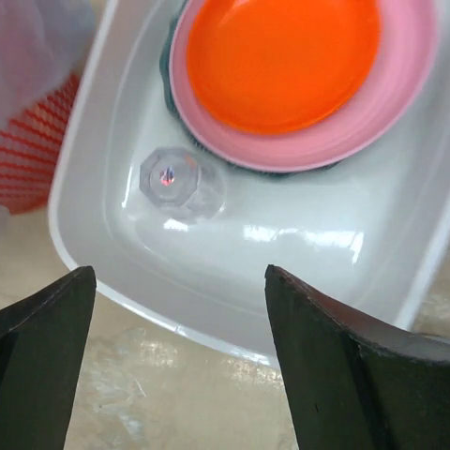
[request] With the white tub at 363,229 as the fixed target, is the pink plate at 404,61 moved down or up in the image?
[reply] down
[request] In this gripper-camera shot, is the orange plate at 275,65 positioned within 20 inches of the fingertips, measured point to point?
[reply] yes
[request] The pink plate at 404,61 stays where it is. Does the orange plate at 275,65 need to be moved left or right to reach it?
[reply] right
